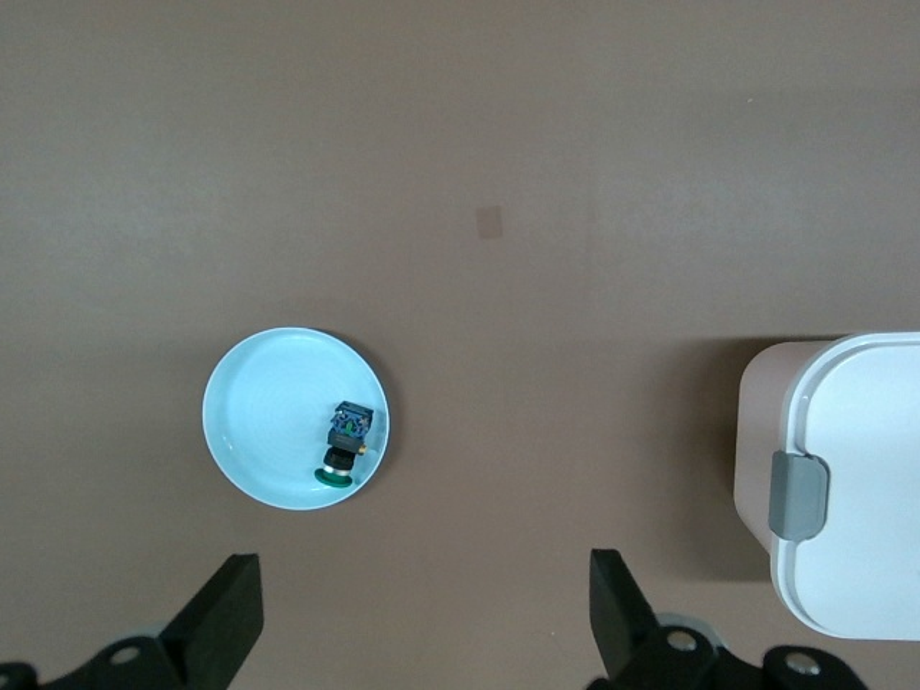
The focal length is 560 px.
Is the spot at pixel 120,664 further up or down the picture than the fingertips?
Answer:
Down.
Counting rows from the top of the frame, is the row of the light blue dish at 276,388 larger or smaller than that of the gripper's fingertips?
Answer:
Smaller.
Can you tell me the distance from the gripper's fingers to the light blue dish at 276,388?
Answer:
0.435m.
